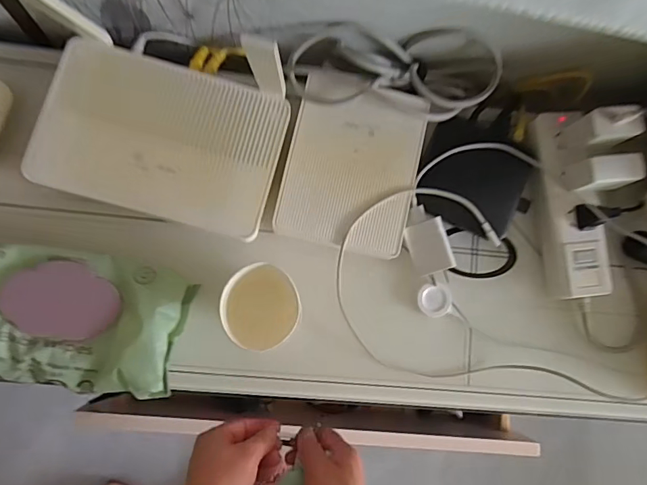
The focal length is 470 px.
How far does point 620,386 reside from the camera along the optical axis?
489 millimetres

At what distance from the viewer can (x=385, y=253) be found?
0.47m

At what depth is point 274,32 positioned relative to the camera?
475 mm

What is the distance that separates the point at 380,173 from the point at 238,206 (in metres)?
0.14

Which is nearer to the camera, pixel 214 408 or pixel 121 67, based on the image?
pixel 121 67

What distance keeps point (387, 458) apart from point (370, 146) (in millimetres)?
657

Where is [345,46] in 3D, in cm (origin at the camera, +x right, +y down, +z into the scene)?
(2.2, -19.7, 47.1)

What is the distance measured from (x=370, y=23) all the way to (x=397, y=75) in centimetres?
5.9

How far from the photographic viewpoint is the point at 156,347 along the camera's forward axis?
401 millimetres

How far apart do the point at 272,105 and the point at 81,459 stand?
2.589 feet

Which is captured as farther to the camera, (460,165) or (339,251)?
(460,165)

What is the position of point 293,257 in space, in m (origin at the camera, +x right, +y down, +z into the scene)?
(-0.030, 0.014, 0.470)

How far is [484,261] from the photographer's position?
50.8cm

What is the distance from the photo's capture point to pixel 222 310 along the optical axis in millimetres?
388

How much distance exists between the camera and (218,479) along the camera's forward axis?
38.2 cm

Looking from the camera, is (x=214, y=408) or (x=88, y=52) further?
(x=214, y=408)

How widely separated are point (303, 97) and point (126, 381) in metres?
0.31

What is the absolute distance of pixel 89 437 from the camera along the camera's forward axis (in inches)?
34.38

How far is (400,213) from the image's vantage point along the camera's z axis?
472 mm

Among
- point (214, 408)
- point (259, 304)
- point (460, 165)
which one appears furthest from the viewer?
point (214, 408)

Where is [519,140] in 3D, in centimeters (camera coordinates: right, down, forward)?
(21.1, -11.0, 50.5)

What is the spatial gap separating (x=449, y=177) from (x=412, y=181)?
0.11 meters

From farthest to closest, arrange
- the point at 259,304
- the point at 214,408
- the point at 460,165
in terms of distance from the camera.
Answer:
1. the point at 214,408
2. the point at 460,165
3. the point at 259,304
